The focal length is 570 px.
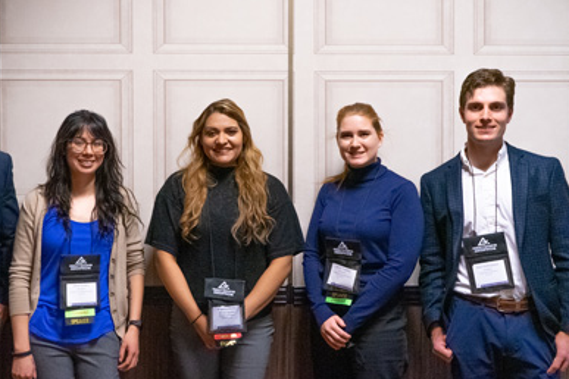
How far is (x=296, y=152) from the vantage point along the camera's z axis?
2836mm

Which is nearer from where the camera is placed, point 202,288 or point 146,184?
point 202,288

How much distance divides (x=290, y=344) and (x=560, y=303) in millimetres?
1207

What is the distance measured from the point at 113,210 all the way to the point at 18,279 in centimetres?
45

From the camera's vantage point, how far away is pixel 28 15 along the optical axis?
2655mm

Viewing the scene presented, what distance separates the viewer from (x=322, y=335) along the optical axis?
2427 mm

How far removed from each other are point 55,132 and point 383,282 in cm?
169

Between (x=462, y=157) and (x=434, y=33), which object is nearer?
(x=462, y=157)

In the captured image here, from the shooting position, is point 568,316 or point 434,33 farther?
point 434,33

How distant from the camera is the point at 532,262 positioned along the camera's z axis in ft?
7.51

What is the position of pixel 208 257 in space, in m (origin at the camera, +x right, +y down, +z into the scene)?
(-0.32, 0.28, 2.34)

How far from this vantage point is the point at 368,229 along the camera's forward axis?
7.81 feet

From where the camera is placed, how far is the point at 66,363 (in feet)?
7.15

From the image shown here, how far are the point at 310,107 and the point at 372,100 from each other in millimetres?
316

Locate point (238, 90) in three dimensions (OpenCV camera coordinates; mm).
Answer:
(-228, -496, 2791)

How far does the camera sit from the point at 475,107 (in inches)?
91.2

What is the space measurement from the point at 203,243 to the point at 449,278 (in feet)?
3.30

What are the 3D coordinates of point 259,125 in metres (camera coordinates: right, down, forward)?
(-0.13, -0.32, 2.81)

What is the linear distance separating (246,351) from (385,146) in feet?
4.06

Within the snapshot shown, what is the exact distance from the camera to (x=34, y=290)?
217 centimetres

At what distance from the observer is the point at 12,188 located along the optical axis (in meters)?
2.33
